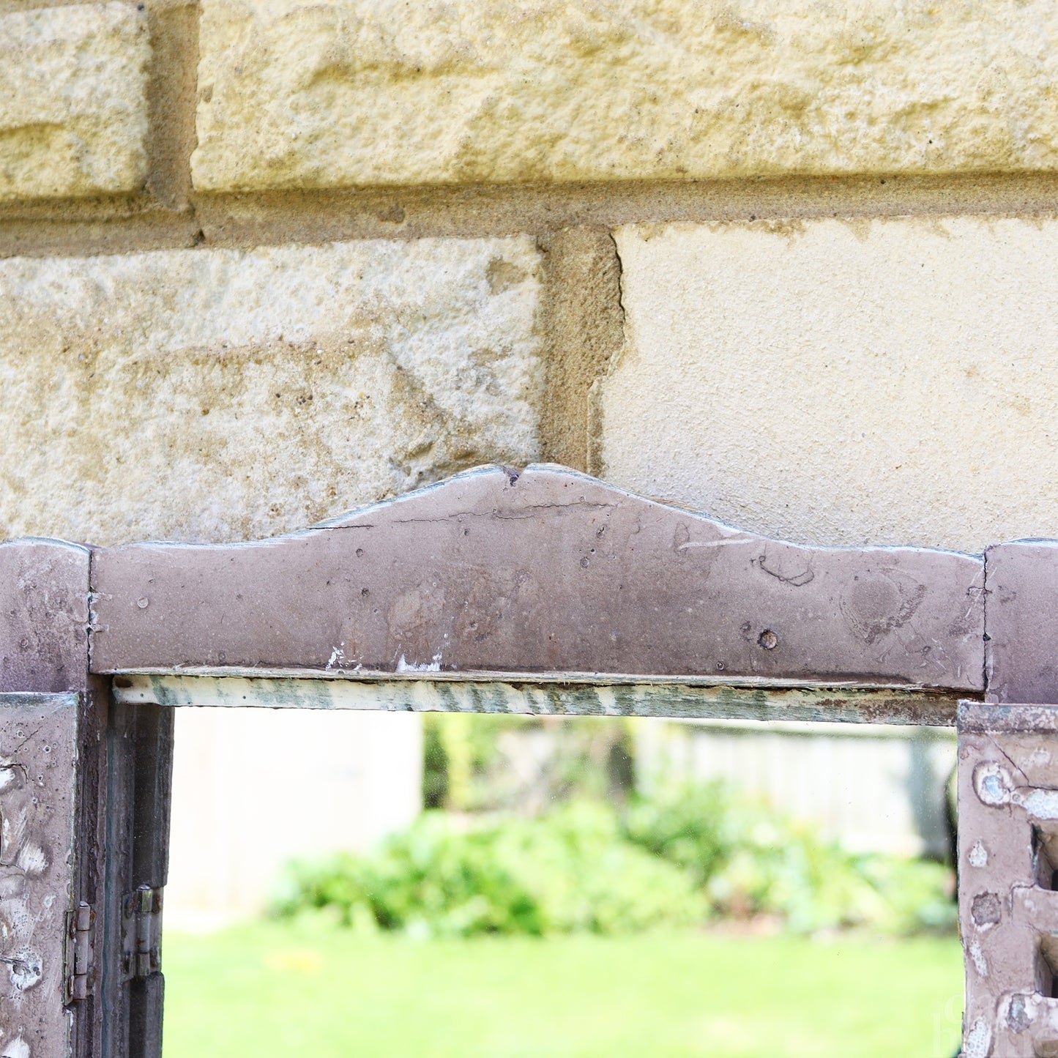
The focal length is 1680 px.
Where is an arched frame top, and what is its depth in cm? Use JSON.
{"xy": [541, 611], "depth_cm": 48.6}
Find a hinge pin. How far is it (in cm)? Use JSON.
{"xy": [80, 953], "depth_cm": 49.8}
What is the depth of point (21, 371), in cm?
53.1
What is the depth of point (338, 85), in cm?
51.5
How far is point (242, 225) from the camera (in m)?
0.527
